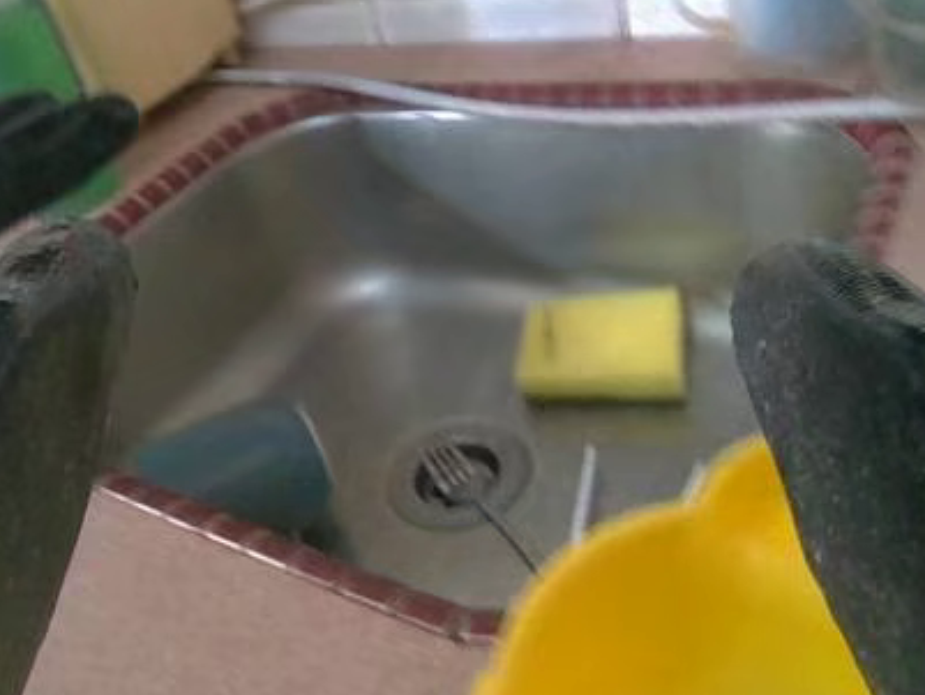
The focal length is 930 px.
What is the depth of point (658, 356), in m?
0.524
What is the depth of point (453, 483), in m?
0.530
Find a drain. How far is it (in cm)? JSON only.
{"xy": [494, 451], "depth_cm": 54.1}
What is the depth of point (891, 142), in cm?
40.3
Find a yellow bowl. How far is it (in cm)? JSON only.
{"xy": [679, 594], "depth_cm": 16.3}
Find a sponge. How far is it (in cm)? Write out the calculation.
Position in the image: (614, 342)
Endpoints: (522, 344), (683, 344)
Span in the image = 683 - 522 = 161 px
Actual span ≈ 9.5 cm
Distance = focal length * actual span / span in the image = 930 * 9.5 / 161 = 54.9 cm
